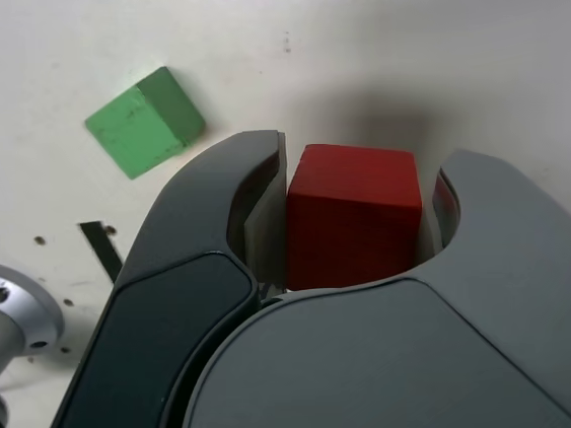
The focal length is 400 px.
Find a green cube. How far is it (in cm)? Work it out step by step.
Position in the image: (151, 123)
Endpoints: (108, 153), (187, 97)
Size in the image = sqrt((187 - 108)**2 + (153 - 97)**2) = 97 px
Actual size ~ 5.5 cm
Distance from the camera = focal length * actual size / size in the image = 400 * 5.5 / 97 = 22.7 cm
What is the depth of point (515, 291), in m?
0.06
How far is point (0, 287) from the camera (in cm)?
32.5
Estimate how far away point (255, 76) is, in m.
0.22
